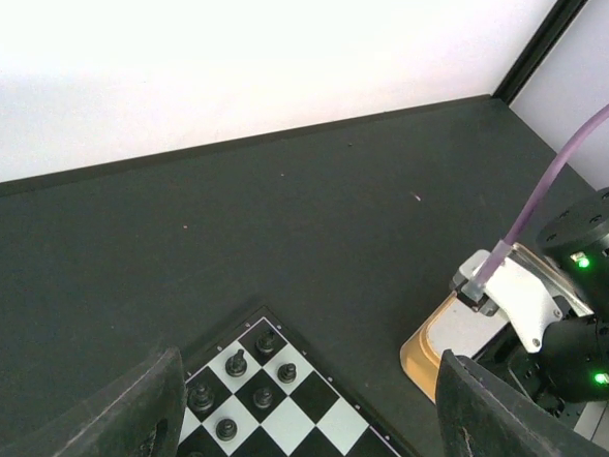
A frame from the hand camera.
The spot at pixel (181,322) — depth? A rough figure will do. Answer in a sentence.
Along the camera's viewing axis, the spot at pixel (181,322) is 36 cm out.
The spot at pixel (58,206) — depth? A rough figure will do. Answer in a sentence.
Along the camera's viewing axis, the spot at pixel (58,206) is 41 cm out.
The spot at pixel (538,422) — depth? A rough figure will do. Answer in a sentence.
Along the camera's viewing axis, the spot at pixel (538,422) is 6 cm out.
The spot at pixel (271,313) — depth? A rough figure will do. Answer in a sentence.
Along the camera's viewing axis, the spot at pixel (271,313) is 37 cm out.
The spot at pixel (2,371) — depth? A rough figure will do. Answer in a sentence.
Along the camera's viewing axis, the spot at pixel (2,371) is 31 cm out.
The spot at pixel (424,298) — depth? A rough figure will do. Answer in a sentence.
Along the camera's viewing axis, the spot at pixel (424,298) is 43 cm out.
Tell me how far into the scene the spot at pixel (209,345) sits, measured from the camera. A rough figure will do. Answer in a sentence.
The range from the camera to the spot at pixel (209,345) is 34 cm.
